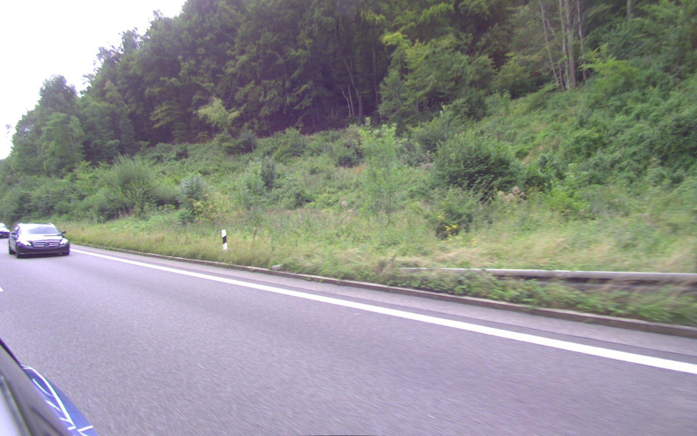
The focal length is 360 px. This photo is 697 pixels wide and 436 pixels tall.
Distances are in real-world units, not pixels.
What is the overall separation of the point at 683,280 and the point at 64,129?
273 feet

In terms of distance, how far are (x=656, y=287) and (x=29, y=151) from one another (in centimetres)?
10334

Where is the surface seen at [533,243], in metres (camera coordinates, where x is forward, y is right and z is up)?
(8.11, 4.27, -0.57)

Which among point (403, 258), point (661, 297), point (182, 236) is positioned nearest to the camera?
point (661, 297)

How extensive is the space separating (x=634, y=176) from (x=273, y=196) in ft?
102

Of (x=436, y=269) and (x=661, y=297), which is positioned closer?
(x=661, y=297)

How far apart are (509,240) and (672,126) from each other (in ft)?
67.3

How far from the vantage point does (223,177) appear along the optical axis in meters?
57.1

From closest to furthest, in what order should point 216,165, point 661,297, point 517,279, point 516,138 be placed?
point 661,297 < point 517,279 < point 516,138 < point 216,165

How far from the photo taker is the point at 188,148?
245 feet

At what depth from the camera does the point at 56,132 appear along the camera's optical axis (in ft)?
204

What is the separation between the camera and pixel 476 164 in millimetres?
22740

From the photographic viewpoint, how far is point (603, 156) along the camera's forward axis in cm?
2388

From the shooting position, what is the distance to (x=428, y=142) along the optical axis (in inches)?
1491

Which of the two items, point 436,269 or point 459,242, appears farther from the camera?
point 459,242

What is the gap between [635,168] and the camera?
2258 centimetres

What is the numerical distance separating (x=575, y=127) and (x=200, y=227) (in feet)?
98.4

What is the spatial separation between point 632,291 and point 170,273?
1056cm

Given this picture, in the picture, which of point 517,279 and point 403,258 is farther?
point 403,258

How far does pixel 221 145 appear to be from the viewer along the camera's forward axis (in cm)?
6373

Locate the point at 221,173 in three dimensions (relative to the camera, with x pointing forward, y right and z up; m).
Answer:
(57.42, -19.27, 6.68)

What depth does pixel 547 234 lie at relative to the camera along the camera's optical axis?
9.07 metres

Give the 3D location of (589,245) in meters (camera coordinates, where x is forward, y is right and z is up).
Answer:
(7.98, 5.42, -0.60)
